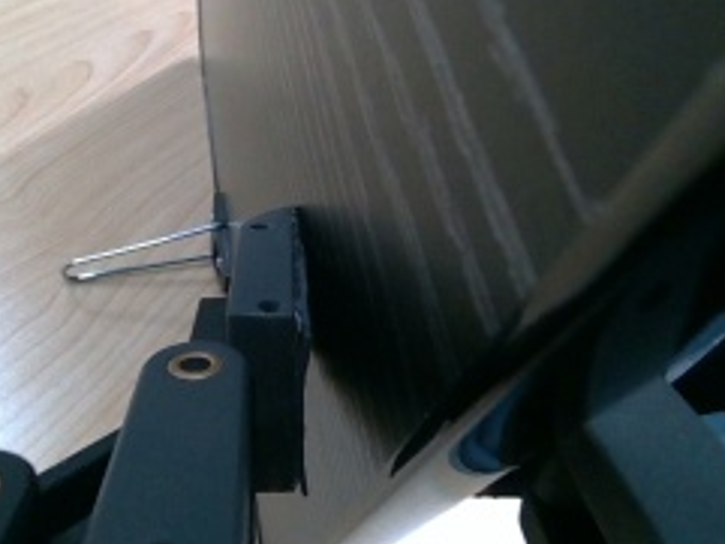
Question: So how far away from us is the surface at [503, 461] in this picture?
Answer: 0.075 m

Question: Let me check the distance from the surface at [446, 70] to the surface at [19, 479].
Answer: 0.056 m

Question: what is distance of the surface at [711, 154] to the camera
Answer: 0.040 m

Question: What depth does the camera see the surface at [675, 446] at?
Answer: 0.067 m

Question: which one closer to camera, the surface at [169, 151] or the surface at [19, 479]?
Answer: The surface at [19, 479]

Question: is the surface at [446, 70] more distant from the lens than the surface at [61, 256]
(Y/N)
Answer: N

